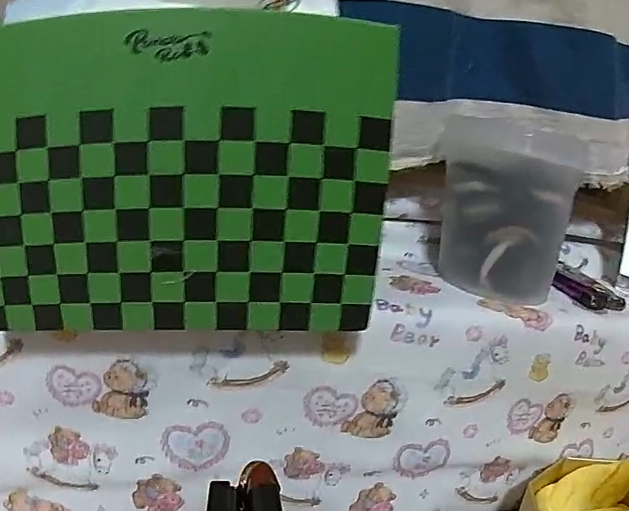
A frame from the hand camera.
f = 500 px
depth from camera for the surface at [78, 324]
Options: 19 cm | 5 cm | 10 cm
19 cm

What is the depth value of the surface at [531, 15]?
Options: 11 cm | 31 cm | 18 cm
31 cm

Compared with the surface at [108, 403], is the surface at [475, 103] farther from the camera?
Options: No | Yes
Yes

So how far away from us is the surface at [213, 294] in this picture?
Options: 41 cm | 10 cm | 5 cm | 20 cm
20 cm

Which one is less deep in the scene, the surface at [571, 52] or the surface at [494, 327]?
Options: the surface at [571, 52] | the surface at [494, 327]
the surface at [494, 327]

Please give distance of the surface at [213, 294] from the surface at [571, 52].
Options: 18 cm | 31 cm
31 cm

